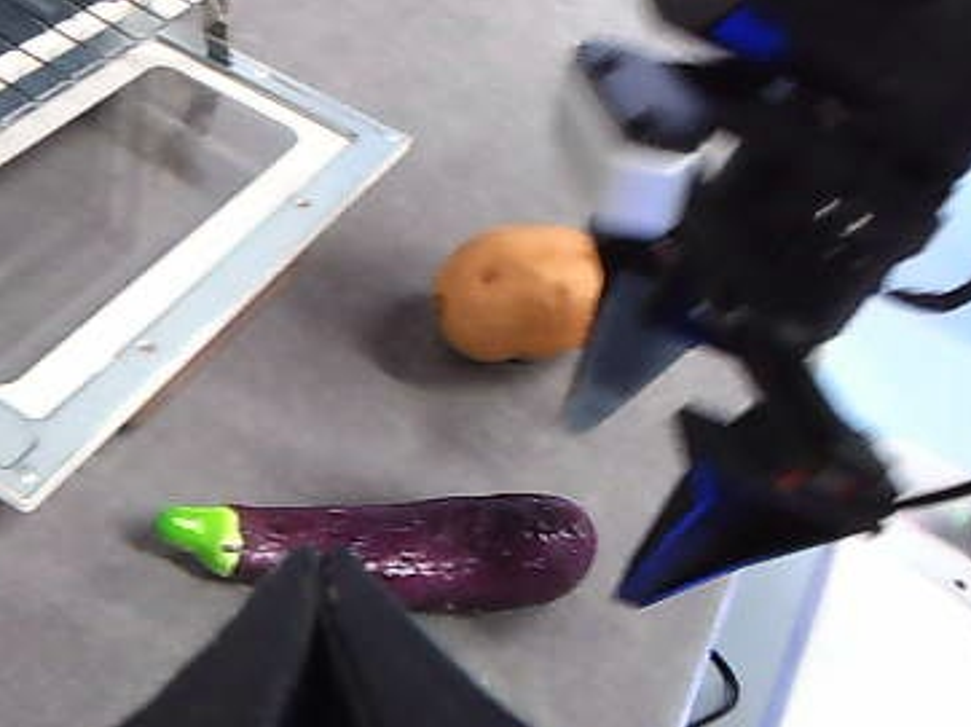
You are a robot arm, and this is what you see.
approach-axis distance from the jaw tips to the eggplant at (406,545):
293mm.
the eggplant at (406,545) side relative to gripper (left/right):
Right.
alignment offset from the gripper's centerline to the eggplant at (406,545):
Right: 32mm / down: 159mm.
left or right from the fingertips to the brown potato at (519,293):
Right.
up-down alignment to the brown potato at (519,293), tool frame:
Down: 97mm.
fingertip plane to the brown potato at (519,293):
407mm.
